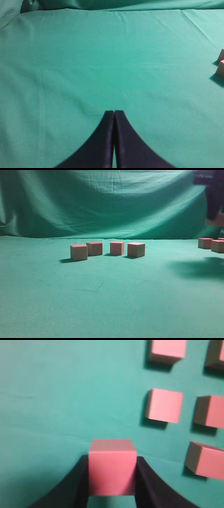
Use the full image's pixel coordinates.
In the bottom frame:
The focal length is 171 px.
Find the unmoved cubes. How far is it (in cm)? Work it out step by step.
Position in the image: (164, 406)
Edges: (146, 402), (181, 408)
Span in pixels = √((181 − 146)² + (408 − 402)²) = 36 px
Actual span ≈ 3.6 cm
Distance from the camera = focal length × actual span / span in pixels = 171 × 3.6 / 36 = 17.1 cm
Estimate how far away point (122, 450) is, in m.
0.108
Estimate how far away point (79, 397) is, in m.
0.204
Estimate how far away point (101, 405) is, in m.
0.204
